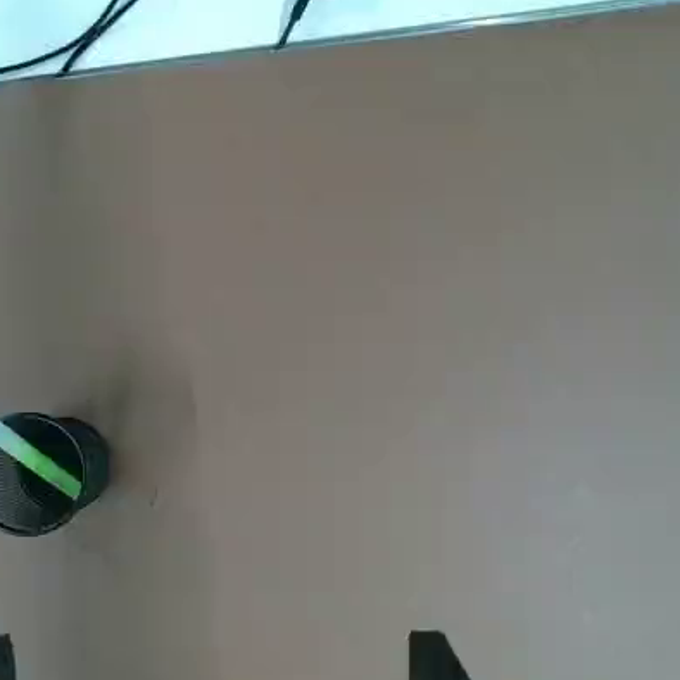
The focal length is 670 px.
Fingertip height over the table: 42.3 cm.
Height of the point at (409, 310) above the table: 0.0 cm.
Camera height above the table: 58.0 cm.
